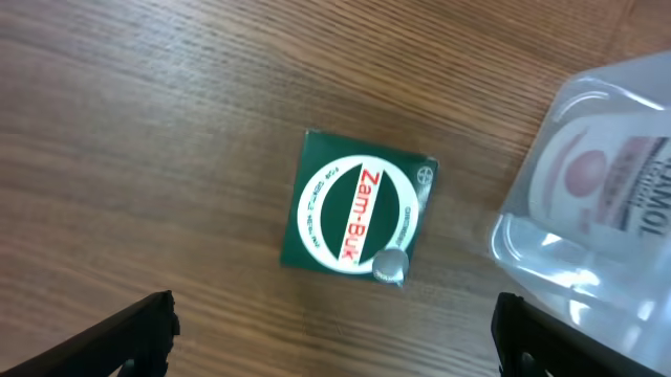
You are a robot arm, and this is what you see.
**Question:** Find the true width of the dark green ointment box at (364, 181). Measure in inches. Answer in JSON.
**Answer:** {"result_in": 2.4}

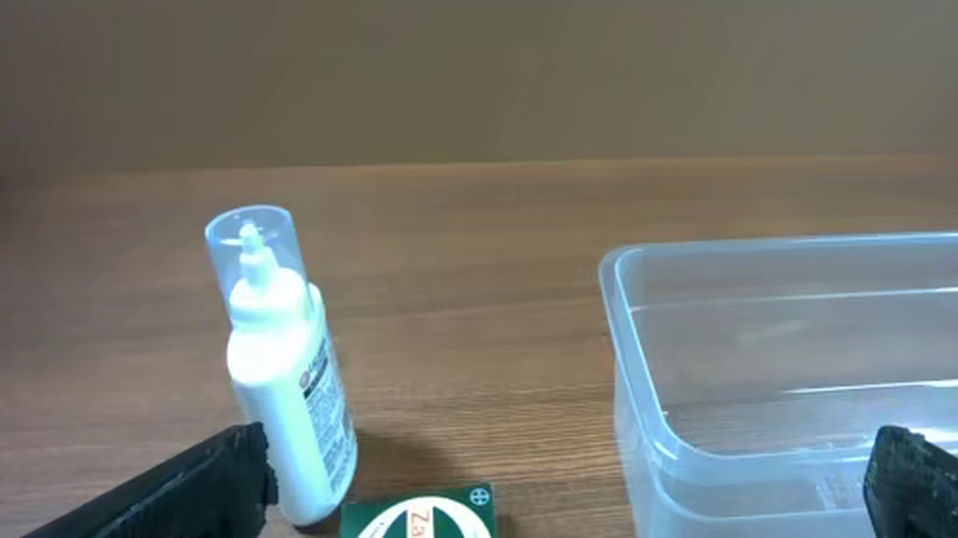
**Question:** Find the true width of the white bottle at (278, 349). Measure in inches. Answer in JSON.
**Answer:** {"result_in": 1.5}

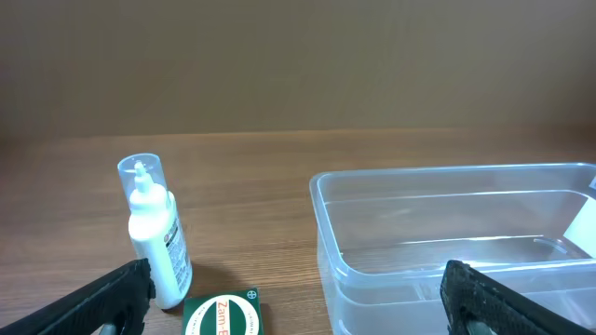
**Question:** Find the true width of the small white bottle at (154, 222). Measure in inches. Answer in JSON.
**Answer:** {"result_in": 1.5}

